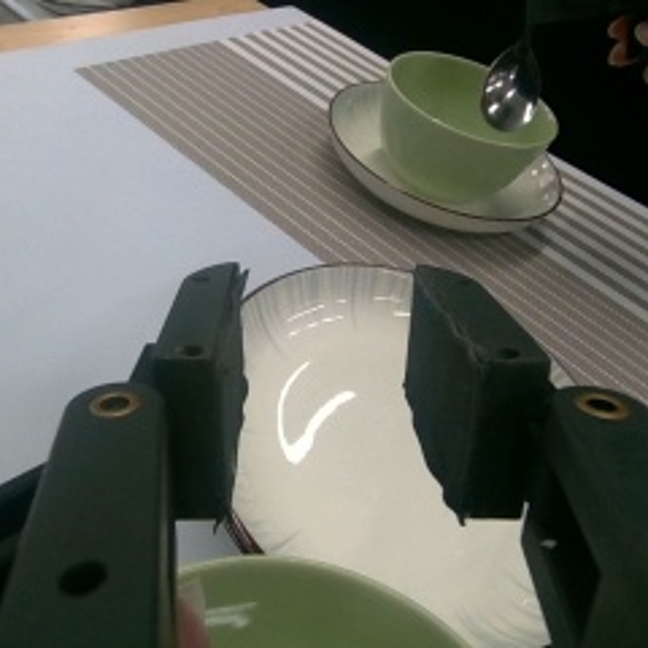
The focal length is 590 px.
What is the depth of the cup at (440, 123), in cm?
39.0
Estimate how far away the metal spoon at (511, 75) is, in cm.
35.9
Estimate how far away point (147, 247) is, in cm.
32.9
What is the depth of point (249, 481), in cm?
22.4
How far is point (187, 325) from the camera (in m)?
0.090
